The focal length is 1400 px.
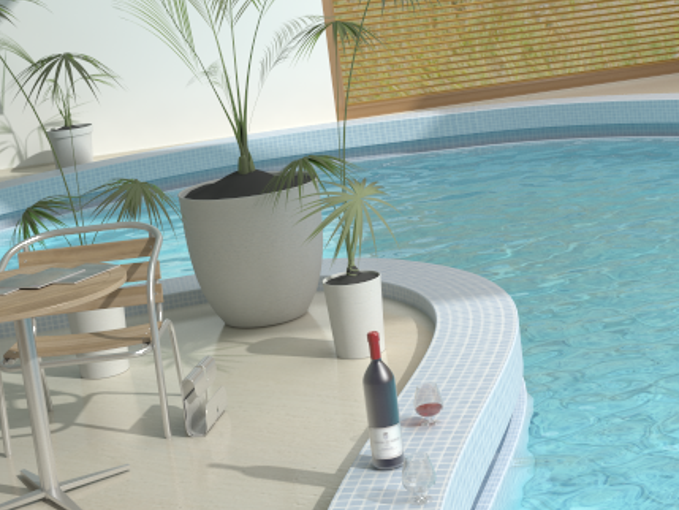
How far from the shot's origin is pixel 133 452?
5230 millimetres

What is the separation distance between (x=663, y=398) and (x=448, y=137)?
7272 millimetres

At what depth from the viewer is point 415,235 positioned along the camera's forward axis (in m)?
9.39

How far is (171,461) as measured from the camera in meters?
5.08

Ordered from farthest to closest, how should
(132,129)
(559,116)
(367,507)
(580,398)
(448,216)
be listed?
(132,129)
(559,116)
(448,216)
(580,398)
(367,507)

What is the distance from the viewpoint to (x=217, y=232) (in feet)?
21.1

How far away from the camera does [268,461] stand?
4.94 metres

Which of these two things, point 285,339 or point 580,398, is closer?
point 580,398

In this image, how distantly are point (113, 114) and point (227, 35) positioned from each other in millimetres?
1278

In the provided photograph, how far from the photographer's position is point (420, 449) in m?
4.62

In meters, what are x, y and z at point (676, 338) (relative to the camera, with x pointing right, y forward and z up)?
(1.57, 6.47, -0.39)

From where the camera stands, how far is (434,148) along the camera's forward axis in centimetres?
1283

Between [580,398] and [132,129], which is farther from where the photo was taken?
[132,129]

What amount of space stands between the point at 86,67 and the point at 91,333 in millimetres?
7889

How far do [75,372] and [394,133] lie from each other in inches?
267

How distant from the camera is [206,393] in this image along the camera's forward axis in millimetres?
5518

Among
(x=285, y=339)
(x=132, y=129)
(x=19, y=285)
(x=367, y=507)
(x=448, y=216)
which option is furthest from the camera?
(x=132, y=129)

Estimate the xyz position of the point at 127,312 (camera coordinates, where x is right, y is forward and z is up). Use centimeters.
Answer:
(-105, 719, -28)

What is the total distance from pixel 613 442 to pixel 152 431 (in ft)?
5.70

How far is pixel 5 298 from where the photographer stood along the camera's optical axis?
4658mm

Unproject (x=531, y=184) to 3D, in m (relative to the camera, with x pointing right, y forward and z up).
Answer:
(1.46, 10.61, 0.53)

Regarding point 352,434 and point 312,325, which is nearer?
point 352,434

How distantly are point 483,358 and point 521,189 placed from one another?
16.9ft
